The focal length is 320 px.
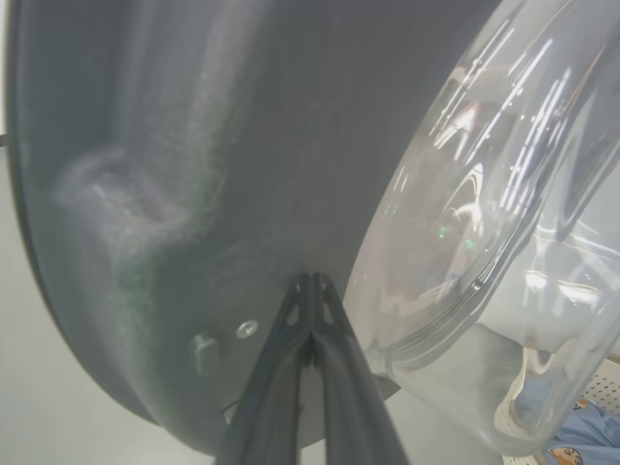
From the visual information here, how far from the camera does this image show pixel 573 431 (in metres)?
0.43

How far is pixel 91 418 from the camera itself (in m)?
0.48

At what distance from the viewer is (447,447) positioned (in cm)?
49.5

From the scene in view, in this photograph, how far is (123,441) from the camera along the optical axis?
47.4 centimetres

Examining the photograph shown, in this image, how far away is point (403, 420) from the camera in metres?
0.52

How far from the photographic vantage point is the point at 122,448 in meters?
0.47

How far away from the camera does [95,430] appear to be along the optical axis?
469 millimetres

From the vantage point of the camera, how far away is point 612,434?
1.341ft
